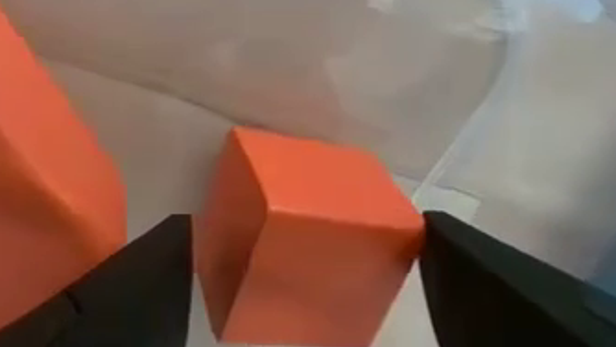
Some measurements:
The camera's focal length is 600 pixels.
**What's the camera depth reading for the spot at pixel (x=37, y=294)?
[A] 3.4 in [B] 1.6 in [C] 5.0 in [D] 2.4 in**
[A]

**whats closer to the camera the spot at pixel (x=106, y=333) or the spot at pixel (x=30, y=106)
[A] the spot at pixel (x=30, y=106) [B] the spot at pixel (x=106, y=333)**
[B]

**At what distance from the camera does the spot at pixel (x=4, y=107) appear?
[A] 1.9 in [B] 3.1 in**
[B]

